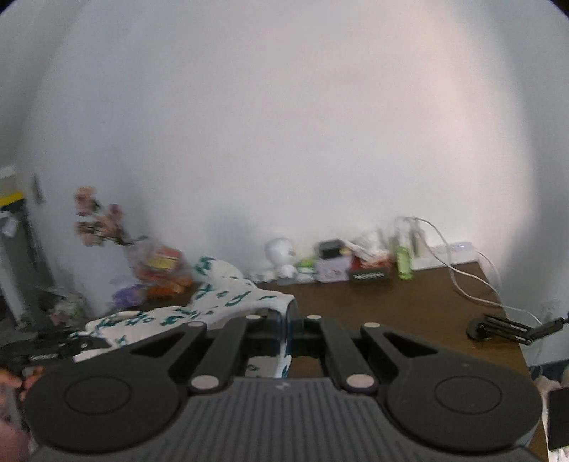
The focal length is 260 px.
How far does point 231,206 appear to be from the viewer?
84.1 cm

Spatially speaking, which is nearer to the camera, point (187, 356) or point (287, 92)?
point (187, 356)

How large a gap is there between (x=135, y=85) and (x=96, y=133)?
383 millimetres

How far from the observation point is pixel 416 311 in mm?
454

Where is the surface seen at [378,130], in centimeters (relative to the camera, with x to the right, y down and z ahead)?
(22.6, -26.7, 58.1)

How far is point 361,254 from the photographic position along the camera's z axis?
0.66 meters

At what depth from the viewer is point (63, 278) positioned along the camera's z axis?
1.81m

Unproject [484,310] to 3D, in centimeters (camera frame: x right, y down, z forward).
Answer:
(35.8, 12.8, 36.6)

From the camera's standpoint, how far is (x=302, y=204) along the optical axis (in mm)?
748

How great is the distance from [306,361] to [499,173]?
60.9 centimetres

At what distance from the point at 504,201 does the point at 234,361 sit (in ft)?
2.32

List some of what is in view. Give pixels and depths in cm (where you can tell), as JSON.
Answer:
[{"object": "green bottle", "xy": [404, 263], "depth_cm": 58.9}, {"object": "floral garment", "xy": [221, 302]}, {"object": "black folding stand", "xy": [498, 329], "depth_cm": 30.7}]

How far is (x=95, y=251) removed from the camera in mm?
1325

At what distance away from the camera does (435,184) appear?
566mm

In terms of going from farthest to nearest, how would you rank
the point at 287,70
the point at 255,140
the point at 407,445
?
the point at 255,140 > the point at 287,70 > the point at 407,445

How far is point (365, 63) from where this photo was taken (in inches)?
20.46

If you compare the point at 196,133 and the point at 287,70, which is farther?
the point at 196,133

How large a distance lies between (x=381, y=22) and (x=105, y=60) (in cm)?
119.1
